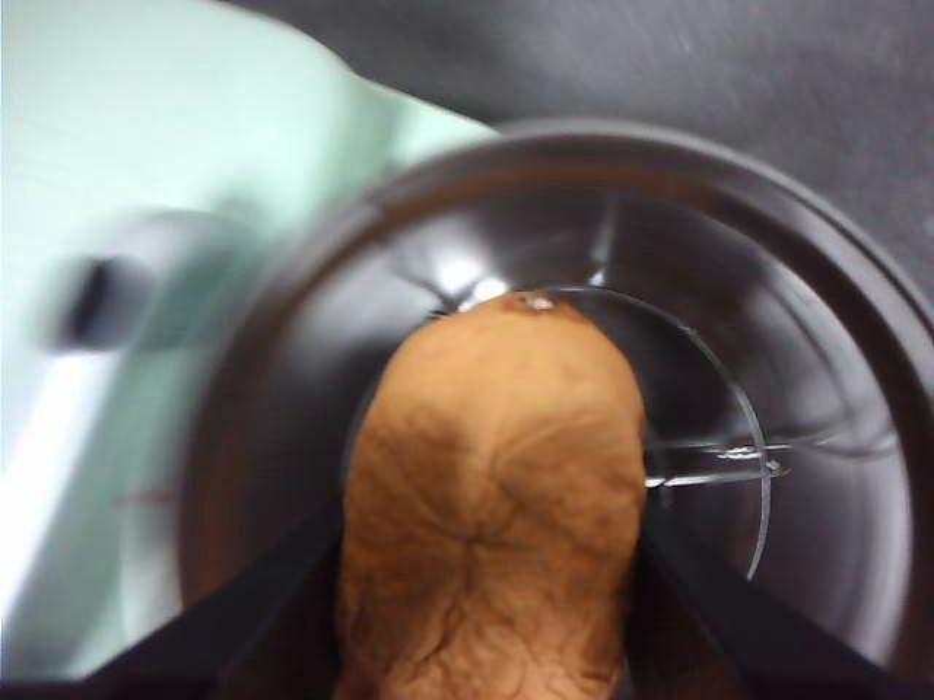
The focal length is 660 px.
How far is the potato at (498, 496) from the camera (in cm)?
9.1
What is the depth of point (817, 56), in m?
0.256
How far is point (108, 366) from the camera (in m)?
0.152
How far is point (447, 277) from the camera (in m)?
0.161
